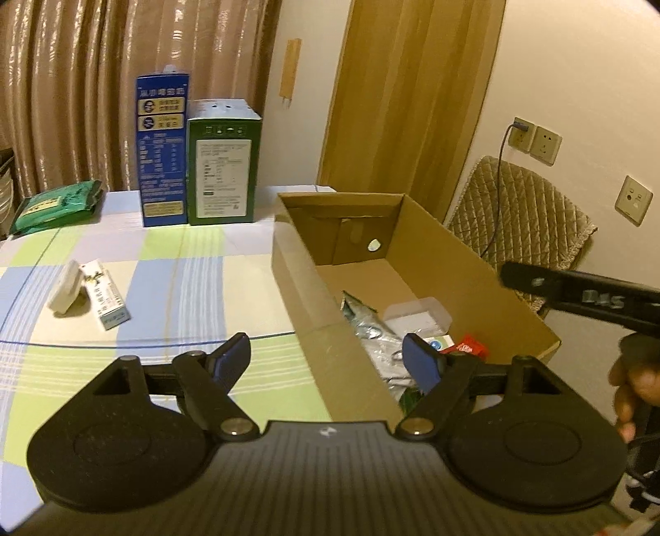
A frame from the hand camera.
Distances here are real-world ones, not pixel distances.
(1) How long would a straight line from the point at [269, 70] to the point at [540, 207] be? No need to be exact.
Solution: It comes to 120 cm.
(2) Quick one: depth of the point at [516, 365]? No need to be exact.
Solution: Close to 8 cm.
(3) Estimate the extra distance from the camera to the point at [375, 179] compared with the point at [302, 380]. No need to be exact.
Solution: Estimated 49 cm.
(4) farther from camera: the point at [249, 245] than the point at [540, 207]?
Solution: no
